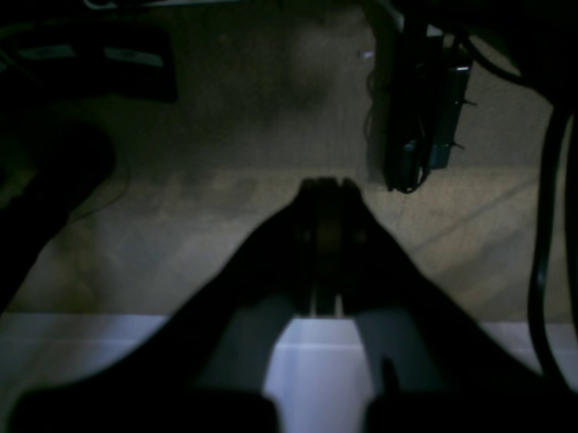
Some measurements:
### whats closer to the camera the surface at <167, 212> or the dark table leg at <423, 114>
dark table leg at <423, 114>

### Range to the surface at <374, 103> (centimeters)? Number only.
58.6

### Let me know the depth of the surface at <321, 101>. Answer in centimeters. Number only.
60.0

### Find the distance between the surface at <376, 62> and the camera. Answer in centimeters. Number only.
54.2

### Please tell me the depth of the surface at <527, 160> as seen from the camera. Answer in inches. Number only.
24.2

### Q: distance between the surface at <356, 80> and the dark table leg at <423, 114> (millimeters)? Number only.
131

